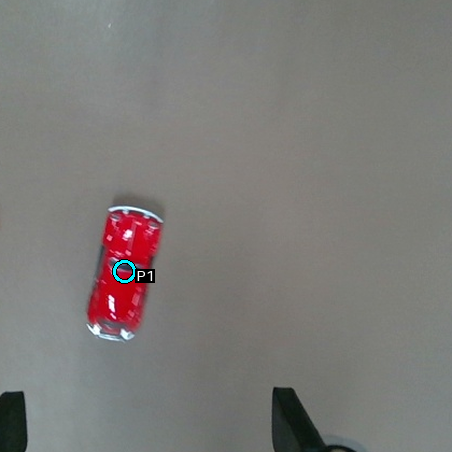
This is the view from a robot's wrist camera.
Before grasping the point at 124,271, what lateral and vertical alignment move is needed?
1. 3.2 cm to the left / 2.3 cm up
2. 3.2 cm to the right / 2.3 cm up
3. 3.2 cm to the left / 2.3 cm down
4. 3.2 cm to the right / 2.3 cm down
1.

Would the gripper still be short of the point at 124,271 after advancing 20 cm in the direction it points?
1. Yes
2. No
2.

